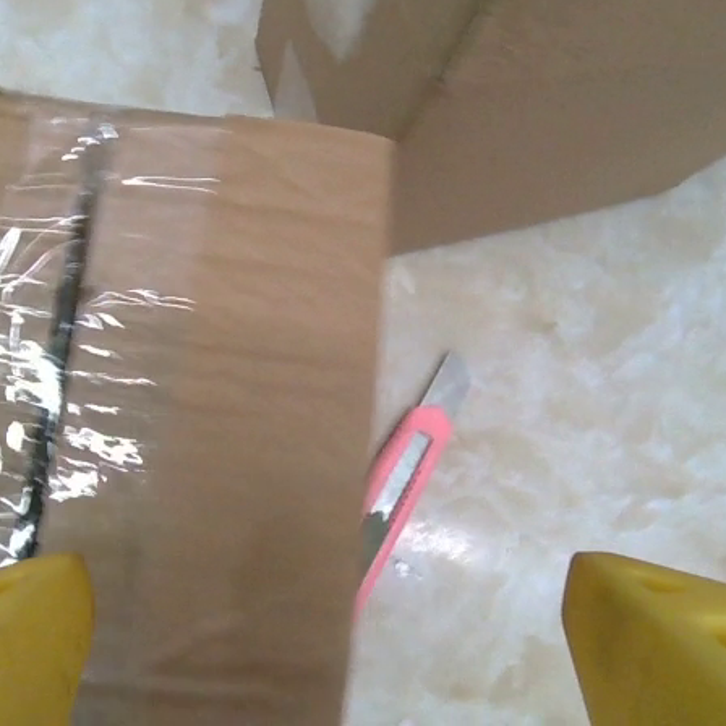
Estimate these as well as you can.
In the image, the sideways direction toward the pink cutter at <405, 465> for the gripper is right.
In terms of distance from the viewer, the pink cutter at <405, 465> is, compared with the box at <545, 81>, farther.
Considering only the image's vertical axis, the way the box at <545, 81> lies from the pink cutter at <405, 465> is up.
Which way the box at <545, 81> moves to reach the pink cutter at <405, 465>, left or right in the image: left.
